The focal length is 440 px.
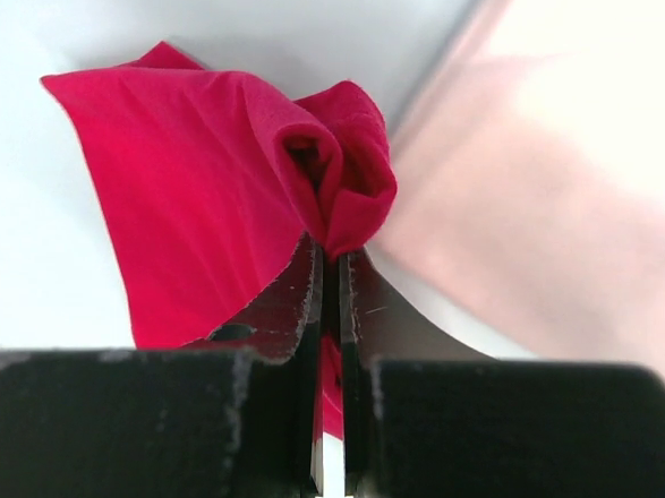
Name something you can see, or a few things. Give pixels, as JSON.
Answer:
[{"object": "red cloth", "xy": [226, 196]}]

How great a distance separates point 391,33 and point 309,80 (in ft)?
0.178

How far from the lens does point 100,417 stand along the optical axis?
38 millimetres

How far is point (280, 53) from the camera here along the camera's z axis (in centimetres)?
26.9

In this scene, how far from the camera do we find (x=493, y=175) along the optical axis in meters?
0.234

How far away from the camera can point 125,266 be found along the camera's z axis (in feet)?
1.037

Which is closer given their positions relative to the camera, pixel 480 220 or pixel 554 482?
pixel 554 482

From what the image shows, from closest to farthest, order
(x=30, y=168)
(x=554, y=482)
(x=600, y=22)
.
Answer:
(x=554, y=482), (x=600, y=22), (x=30, y=168)

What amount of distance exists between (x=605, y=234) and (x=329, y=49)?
0.605 feet

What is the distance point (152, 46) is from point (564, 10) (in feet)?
0.792

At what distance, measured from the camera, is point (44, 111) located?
0.309 meters

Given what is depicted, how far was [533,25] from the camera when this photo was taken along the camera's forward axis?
219mm

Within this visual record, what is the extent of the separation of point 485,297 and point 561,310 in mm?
39

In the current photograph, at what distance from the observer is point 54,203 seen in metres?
0.317

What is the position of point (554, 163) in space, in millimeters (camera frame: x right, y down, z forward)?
(114, -44, 225)

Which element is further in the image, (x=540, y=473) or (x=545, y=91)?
(x=545, y=91)

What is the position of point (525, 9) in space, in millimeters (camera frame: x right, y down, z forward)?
(96, -120, 220)

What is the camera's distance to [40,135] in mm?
313
